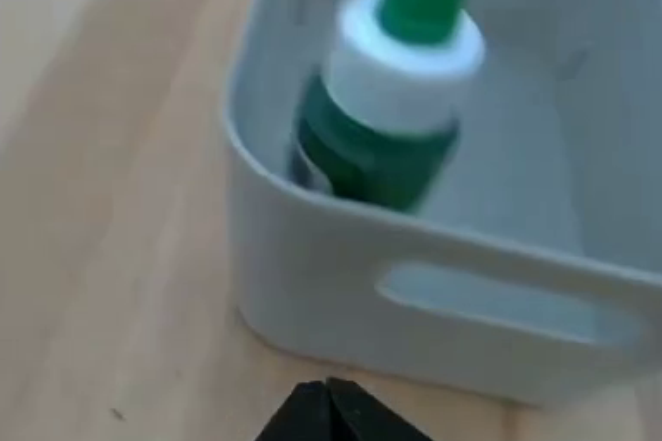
axial distance tip to the green-capped bottle = 19 millimetres
the green-capped bottle left or right of hand = Right
wrist frame vert delta from the gripper's centerline to the green-capped bottle = 48 millimetres up
